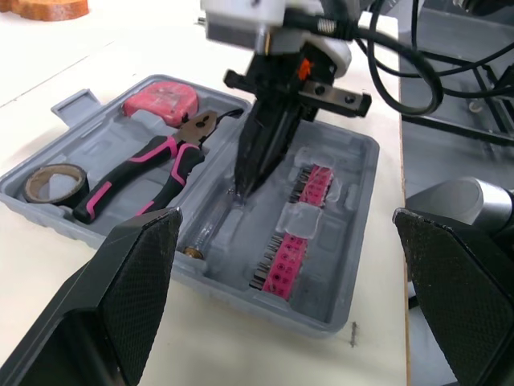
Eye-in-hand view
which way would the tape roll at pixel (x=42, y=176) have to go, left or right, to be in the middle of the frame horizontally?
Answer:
right
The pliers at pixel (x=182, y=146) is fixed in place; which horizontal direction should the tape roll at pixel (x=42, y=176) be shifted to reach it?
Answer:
right
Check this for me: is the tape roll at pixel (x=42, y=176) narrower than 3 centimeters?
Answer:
no
